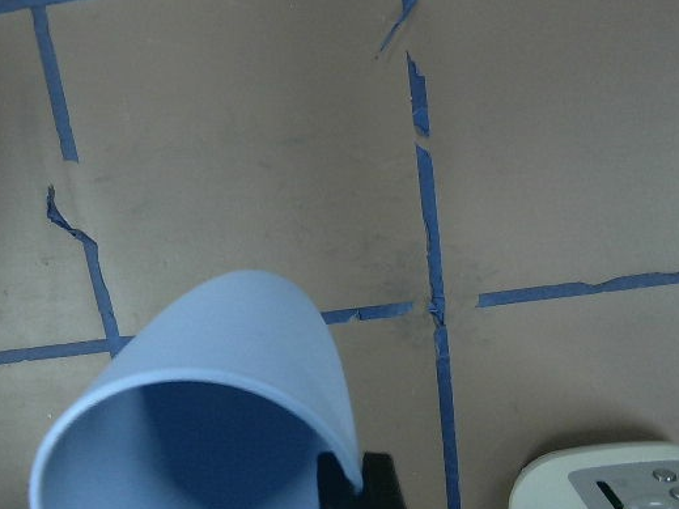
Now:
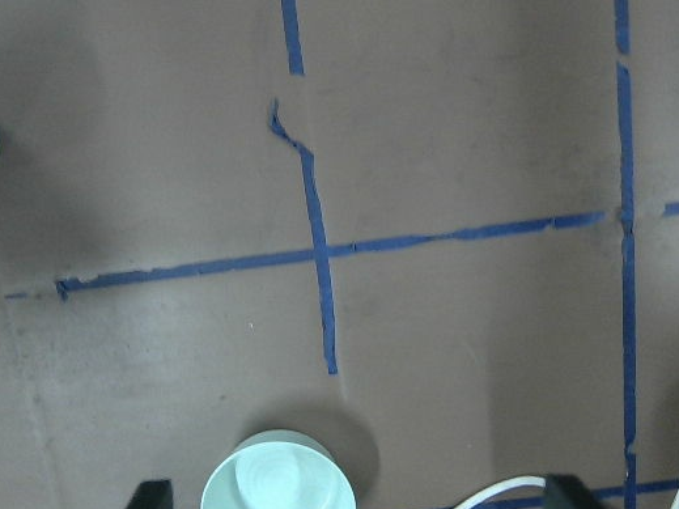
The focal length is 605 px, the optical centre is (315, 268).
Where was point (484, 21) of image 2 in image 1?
[267, 103]
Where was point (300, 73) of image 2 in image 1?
[74, 159]
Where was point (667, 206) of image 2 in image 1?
[481, 296]
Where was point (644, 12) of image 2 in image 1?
[443, 91]
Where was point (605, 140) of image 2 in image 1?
[408, 228]
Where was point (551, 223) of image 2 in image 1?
[355, 314]
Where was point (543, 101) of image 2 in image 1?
[338, 187]
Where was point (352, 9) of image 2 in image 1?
[123, 92]
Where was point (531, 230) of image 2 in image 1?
[335, 322]
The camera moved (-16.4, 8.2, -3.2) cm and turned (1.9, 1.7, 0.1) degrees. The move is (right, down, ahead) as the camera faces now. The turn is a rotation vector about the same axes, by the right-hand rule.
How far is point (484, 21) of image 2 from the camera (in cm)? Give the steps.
Match in image 1: (267, 103)
Lens distortion: small
With the camera's turn undone = (267, 103) rotated by (-1.9, -1.7, -0.1) degrees = (249, 124)
Parallax in x = 249 − 484 = -235 px
Pixels from centre = 249 − 315 = -66 px
Depth = (focal length × move right − pixels from centre × move ahead) ÷ parallax = (605 × (-16.4) − (-66) × (-3.2)) ÷ (-235) = (-9922 − 211.2) ÷ (-235) = -10133.2 ÷ (-235) = 43.1 cm
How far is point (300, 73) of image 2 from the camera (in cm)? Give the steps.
Match in image 1: (74, 159)
Lens distortion: small
With the camera's turn undone = (74, 159) rotated by (-1.9, -1.7, -0.1) degrees = (54, 179)
Parallax in x = 54 − 300 = -246 px
Pixels from centre = 54 − 315 = -261 px
Depth = (focal length × move right − pixels from centre × move ahead) ÷ parallax = (605 × (-16.4) − (-261) × (-3.2)) ÷ (-246) = (-9922 − 835.2) ÷ (-246) = -10757.2 ÷ (-246) = 43.7 cm
